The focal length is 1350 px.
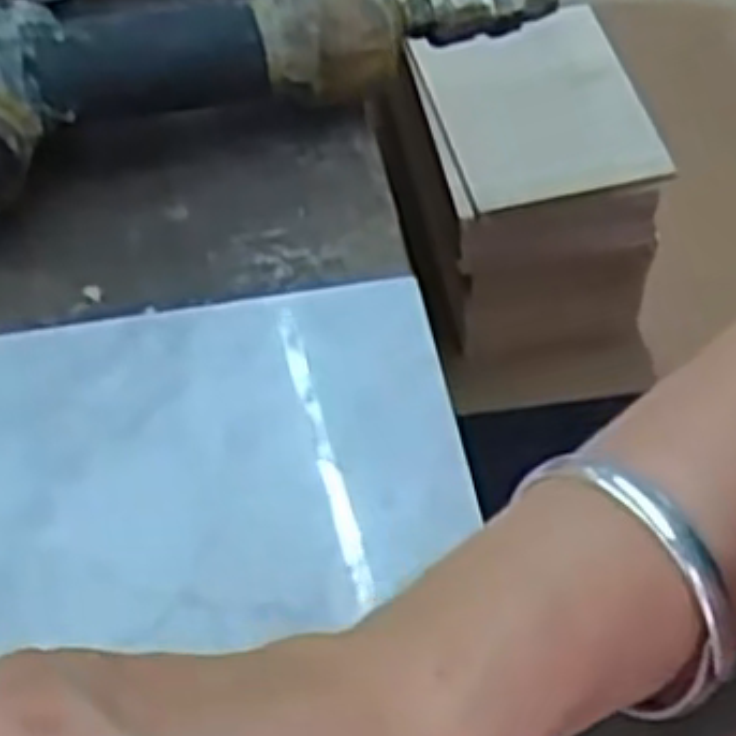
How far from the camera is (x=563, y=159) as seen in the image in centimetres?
64.8

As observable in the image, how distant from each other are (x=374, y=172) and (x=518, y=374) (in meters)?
0.296

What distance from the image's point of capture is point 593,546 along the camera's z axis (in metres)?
0.276

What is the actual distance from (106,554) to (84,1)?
0.724ft

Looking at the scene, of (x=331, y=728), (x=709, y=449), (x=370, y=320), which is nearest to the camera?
(x=331, y=728)

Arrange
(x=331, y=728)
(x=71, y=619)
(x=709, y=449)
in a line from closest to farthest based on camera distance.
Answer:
1. (x=331, y=728)
2. (x=709, y=449)
3. (x=71, y=619)

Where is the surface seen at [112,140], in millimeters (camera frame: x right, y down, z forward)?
(-89, -80, 468)

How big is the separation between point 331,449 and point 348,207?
10.1 cm

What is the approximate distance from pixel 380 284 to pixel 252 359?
49 mm

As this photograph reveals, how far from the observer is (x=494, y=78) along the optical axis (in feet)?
2.193

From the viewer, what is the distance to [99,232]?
18.12 inches

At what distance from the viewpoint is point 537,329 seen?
74.0cm

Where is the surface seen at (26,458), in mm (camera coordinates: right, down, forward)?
(-102, 27, 400)

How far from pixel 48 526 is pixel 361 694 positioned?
159mm

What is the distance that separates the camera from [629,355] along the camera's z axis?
76.0 cm

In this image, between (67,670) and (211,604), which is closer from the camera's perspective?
(67,670)

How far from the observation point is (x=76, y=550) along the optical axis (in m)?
0.384

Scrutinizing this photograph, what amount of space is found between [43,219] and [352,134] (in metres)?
0.114

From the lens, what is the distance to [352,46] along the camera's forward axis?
0.457 m

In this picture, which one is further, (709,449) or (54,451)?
(54,451)

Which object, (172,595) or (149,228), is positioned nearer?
(172,595)

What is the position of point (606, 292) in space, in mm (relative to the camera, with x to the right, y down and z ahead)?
(130, -41, 737)

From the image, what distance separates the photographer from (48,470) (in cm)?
39.8
